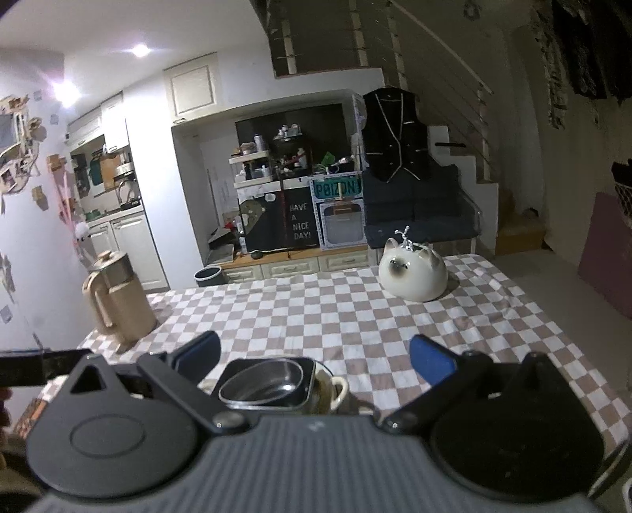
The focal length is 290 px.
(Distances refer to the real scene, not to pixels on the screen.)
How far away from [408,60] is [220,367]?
2.304 m

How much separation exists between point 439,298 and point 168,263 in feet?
7.882

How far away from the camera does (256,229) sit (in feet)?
7.847

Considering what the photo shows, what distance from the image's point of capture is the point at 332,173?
85.52 inches

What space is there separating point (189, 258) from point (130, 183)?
112.1 cm

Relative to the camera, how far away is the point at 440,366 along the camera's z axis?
10.0cm

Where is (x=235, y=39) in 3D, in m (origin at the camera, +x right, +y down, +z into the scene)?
(-0.565, -1.584, 1.521)

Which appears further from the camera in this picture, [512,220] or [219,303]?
[512,220]

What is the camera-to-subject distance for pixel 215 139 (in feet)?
7.896

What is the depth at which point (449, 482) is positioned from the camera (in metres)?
0.037

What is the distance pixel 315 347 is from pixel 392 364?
0.155m

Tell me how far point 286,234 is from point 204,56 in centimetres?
162.1

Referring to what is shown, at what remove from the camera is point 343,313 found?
0.644m

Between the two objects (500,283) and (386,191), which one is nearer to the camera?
(500,283)

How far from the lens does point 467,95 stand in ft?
5.953

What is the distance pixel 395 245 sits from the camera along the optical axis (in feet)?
2.225

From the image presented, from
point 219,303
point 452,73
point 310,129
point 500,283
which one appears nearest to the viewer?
point 500,283

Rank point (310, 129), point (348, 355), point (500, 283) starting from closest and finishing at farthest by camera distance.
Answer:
point (348, 355)
point (500, 283)
point (310, 129)

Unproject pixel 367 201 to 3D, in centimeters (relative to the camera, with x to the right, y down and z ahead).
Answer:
(37.4, -49.8, 212.3)

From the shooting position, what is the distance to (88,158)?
95.47 inches

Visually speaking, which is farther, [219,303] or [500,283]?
[219,303]

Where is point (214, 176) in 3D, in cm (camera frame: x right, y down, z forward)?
(-96.4, -85.8, 255.8)

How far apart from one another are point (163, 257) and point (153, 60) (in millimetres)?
1668
